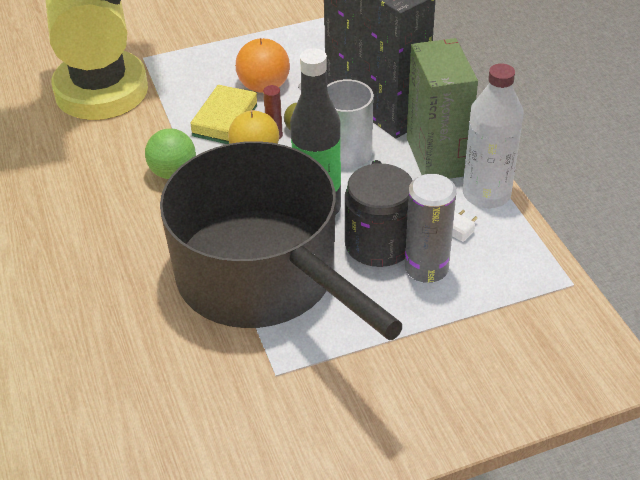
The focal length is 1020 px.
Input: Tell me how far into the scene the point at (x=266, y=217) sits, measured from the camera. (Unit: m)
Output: 1.3
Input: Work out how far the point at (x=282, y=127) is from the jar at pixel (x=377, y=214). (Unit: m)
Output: 0.3
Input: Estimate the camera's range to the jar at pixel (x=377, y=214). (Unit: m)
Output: 1.2
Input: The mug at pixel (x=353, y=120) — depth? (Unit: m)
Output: 1.3
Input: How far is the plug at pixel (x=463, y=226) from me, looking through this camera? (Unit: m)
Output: 1.3
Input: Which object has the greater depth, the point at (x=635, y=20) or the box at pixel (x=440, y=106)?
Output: point at (x=635, y=20)
